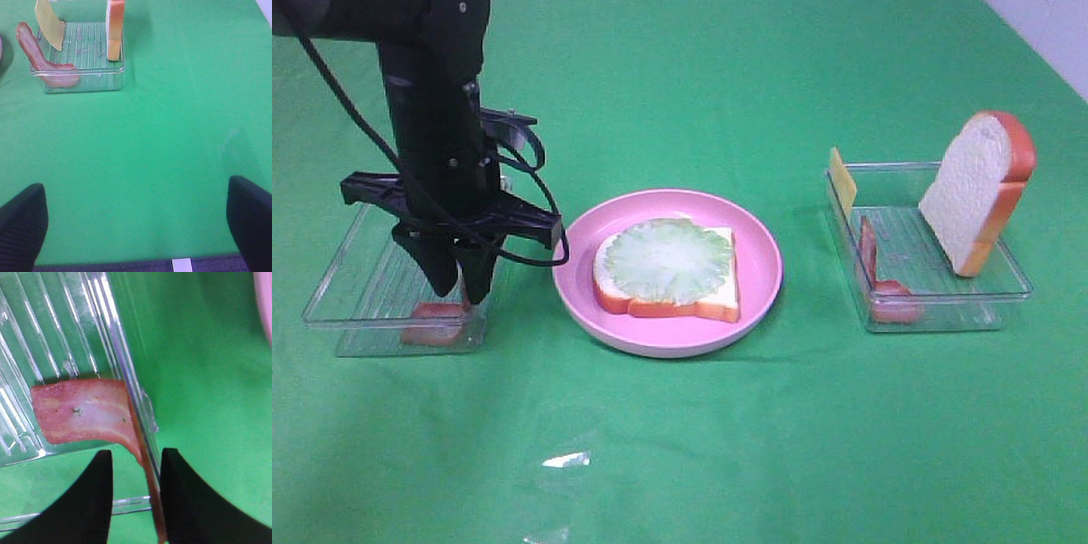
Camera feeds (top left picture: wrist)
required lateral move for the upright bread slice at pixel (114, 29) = Left.
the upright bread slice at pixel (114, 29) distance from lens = 418 mm.
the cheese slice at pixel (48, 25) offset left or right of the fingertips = Left by 129 mm.
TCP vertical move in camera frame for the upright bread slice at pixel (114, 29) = Up.
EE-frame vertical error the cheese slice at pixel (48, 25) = Up by 58 mm.
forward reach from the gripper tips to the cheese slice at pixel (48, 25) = 398 mm.
